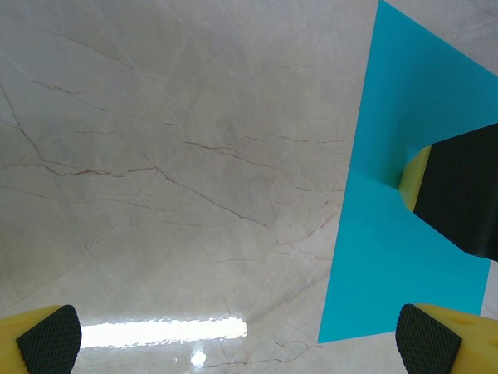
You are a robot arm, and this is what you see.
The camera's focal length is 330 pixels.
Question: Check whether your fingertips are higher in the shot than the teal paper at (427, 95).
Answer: no

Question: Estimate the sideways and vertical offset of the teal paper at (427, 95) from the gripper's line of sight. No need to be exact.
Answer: right: 121 millimetres, then up: 41 millimetres

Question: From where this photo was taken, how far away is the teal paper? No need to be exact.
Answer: about 203 millimetres

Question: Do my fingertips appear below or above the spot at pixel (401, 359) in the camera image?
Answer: above

